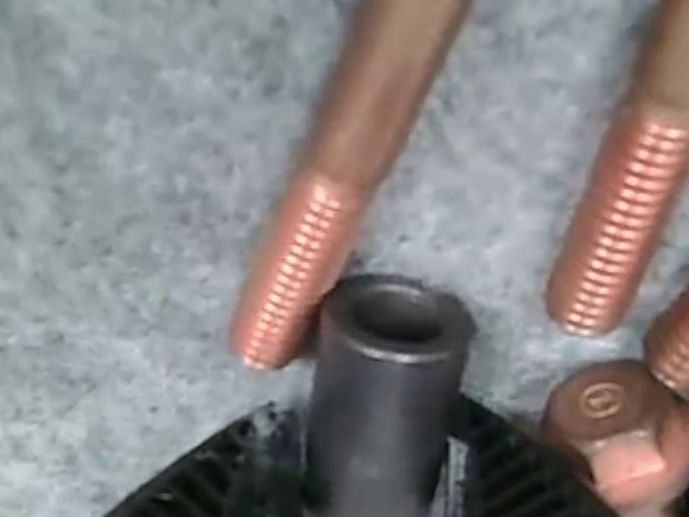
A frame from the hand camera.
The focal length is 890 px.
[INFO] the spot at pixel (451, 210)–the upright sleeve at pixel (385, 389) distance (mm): 26
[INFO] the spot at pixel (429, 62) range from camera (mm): 107
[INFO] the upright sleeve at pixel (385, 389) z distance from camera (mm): 117
